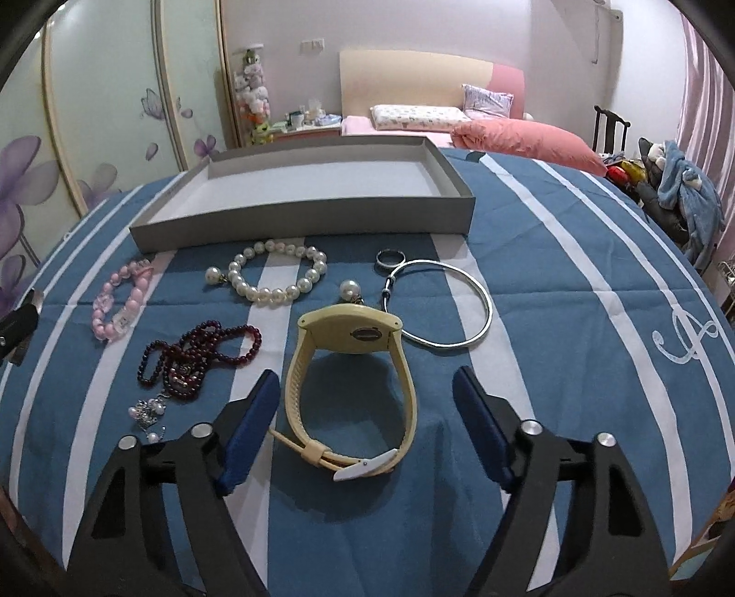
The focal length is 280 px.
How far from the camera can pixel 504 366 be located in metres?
0.138

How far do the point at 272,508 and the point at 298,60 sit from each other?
7.675ft

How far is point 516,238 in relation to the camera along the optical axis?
221 millimetres

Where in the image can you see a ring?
(391, 260)

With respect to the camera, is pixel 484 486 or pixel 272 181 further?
pixel 272 181

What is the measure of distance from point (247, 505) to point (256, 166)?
0.391 m

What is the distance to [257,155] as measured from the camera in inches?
13.55

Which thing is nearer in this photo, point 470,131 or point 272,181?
point 272,181

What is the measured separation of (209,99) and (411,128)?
4.508 ft

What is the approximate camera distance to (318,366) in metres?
0.143

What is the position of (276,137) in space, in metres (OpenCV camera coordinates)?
(-0.624, -1.102, 1.649)

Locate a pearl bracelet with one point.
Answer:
(276, 276)

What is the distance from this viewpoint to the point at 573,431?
10.6 centimetres

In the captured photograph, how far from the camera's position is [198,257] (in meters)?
0.213

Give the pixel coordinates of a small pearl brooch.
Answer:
(147, 413)

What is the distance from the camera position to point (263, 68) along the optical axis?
4.887 feet

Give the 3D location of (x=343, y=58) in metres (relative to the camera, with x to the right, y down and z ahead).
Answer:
(-0.168, -1.704, 1.473)

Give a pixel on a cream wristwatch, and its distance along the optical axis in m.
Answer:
(352, 333), 0.126 m

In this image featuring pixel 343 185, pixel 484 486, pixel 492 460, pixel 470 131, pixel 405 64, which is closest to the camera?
pixel 492 460

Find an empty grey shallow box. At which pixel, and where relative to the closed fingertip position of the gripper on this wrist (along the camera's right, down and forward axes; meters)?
(299, 225), offset (-0.054, -0.093, 0.084)

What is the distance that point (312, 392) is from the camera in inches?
5.21

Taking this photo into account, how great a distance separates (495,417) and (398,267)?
0.420 feet

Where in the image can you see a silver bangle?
(460, 303)
